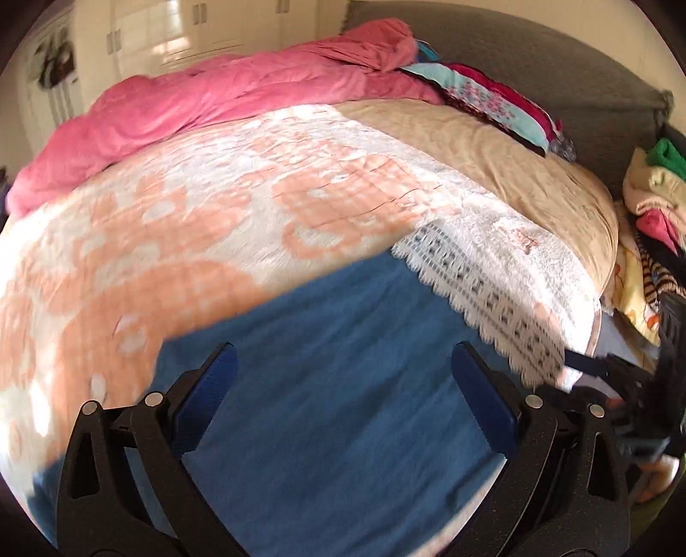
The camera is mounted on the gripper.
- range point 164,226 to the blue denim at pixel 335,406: 299 mm
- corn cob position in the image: not in view
